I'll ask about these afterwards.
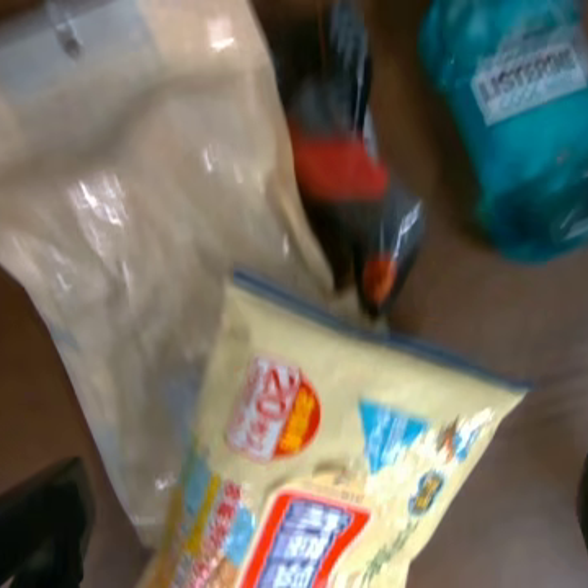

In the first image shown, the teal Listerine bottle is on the right.
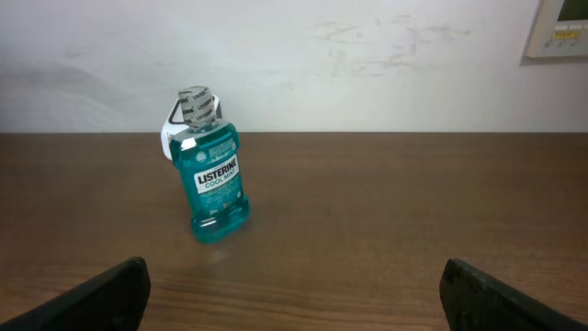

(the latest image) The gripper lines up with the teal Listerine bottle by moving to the left.
